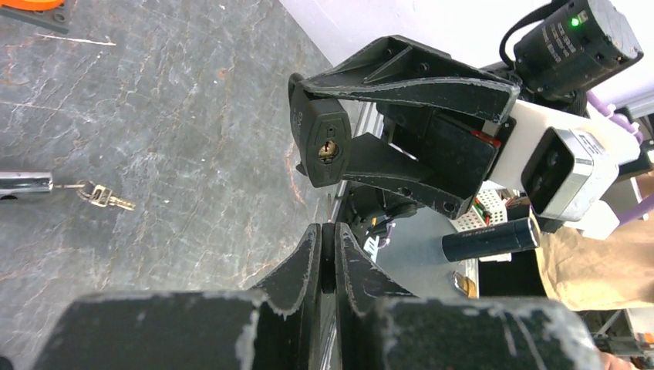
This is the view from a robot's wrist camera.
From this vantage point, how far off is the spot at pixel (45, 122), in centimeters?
Maybe 30 cm.

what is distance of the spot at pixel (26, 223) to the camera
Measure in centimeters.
Somewhere near 27 cm.

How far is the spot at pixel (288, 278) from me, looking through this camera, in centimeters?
About 8 cm from the camera.

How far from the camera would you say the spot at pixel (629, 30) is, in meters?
The camera is 0.22 m from the spot at pixel (629, 30).

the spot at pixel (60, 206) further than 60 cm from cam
No.

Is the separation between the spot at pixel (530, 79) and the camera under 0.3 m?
Yes.

